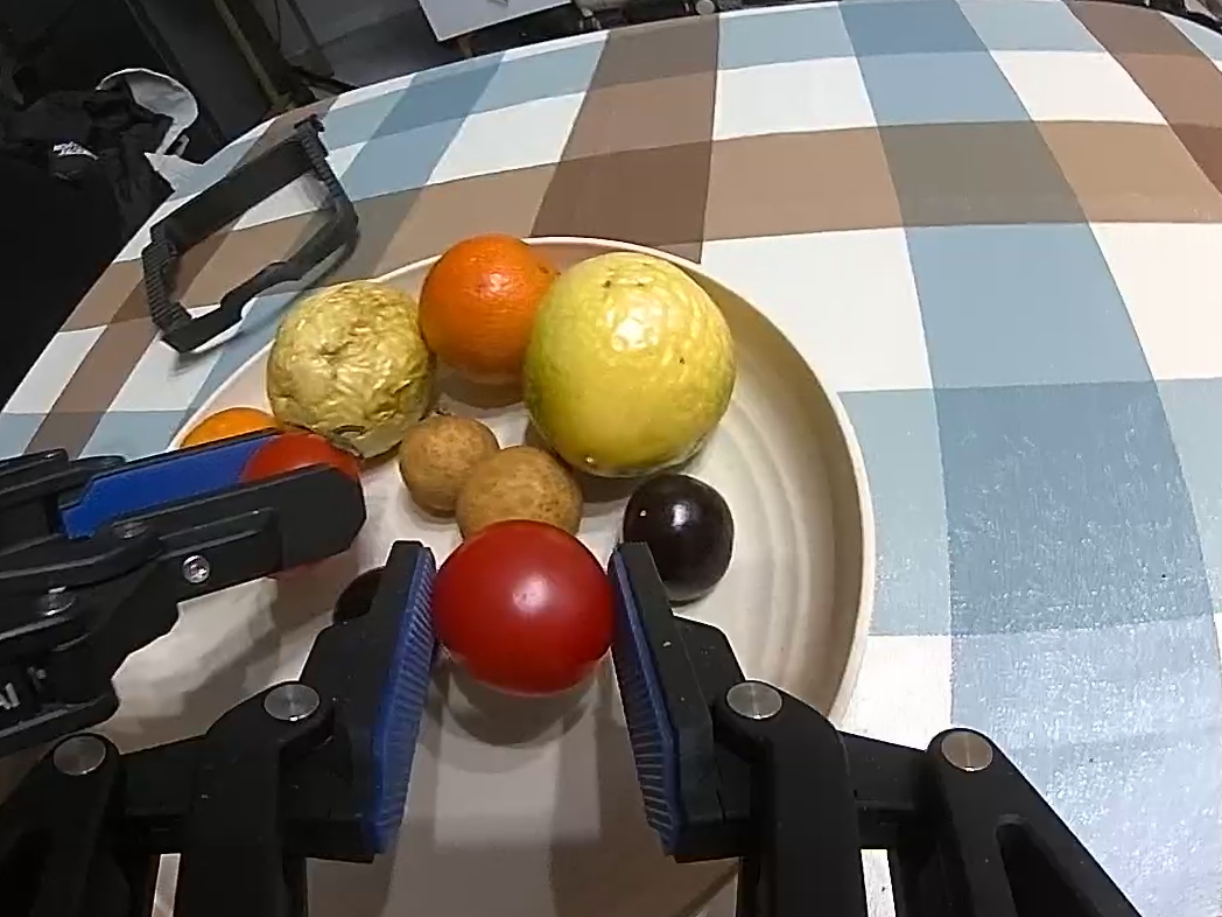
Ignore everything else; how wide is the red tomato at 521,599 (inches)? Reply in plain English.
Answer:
In reality, the red tomato at 521,599 is 1.2 inches wide.
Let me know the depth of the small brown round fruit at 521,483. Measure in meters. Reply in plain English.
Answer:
The z-distance from the camera to the small brown round fruit at 521,483 is 0.151 meters.
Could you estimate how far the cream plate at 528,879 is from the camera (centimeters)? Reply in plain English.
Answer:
The cream plate at 528,879 has a depth from the camera of 11.5 centimeters.
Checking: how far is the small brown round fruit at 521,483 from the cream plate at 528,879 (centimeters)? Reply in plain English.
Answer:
The direct distance between the small brown round fruit at 521,483 and the cream plate at 528,879 works out to 8.3 centimeters.
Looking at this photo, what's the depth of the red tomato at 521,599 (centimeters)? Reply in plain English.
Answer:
The distance from the camera to the red tomato at 521,599 is 10.8 centimeters.
